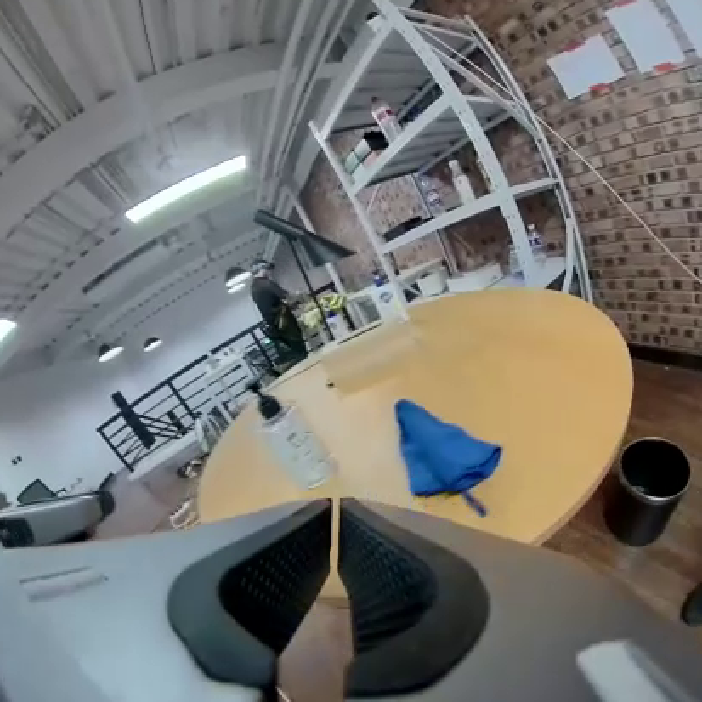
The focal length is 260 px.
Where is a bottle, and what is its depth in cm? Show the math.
Position in the image: (300, 452)
Edge pixels: (269, 445), (304, 421)
Size in pixels = sqrt((304 - 269)^2 + (445 - 421)^2) = 42 px
True size ≈ 5.5 cm
Depth = focal length * true size / size in pixels = 260 * 5.5 / 42 = 34.0 cm
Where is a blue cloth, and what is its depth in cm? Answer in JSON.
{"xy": [447, 459], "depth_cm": 24.2}
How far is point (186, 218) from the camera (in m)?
2.705
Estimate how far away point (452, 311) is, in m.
0.698
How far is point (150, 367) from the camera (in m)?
3.983
